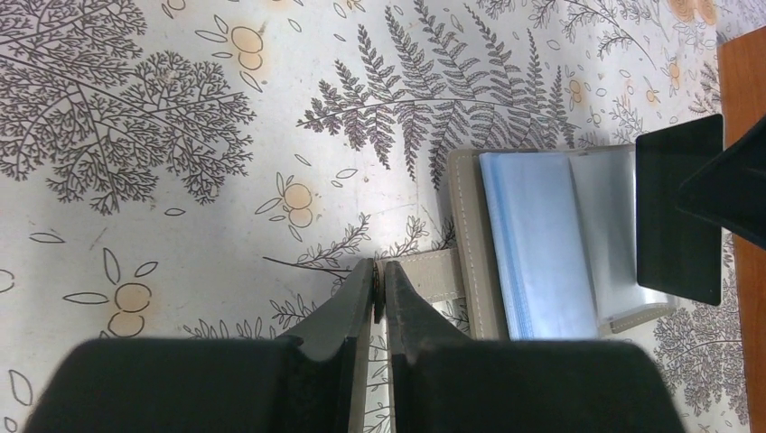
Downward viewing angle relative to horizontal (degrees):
63
